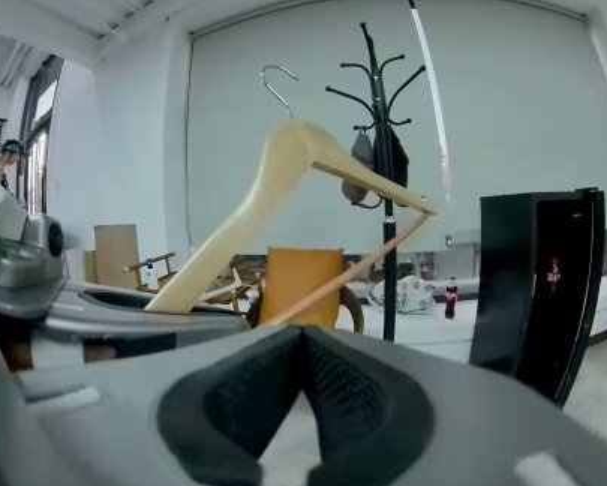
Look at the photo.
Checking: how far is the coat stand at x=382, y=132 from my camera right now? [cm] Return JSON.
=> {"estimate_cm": 76.6}
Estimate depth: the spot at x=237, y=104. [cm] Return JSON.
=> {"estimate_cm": 138.3}
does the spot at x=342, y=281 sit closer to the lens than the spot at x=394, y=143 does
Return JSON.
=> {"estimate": true}
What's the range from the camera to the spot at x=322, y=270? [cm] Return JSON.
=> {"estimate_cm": 110.9}
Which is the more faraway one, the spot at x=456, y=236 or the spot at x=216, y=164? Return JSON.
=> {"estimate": "spot at x=216, y=164"}
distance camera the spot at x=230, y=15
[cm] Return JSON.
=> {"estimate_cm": 124.5}
